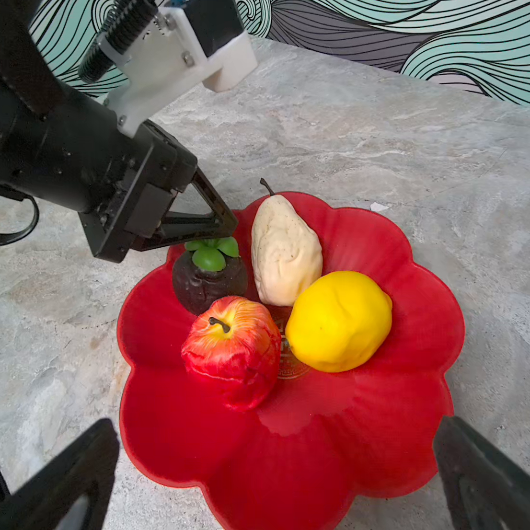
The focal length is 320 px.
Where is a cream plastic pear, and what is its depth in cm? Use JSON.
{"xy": [283, 251], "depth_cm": 26.3}
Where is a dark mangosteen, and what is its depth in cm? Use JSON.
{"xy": [208, 282], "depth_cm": 24.7}
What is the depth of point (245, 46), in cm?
18.5
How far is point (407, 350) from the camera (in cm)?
24.7
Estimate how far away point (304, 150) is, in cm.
45.6
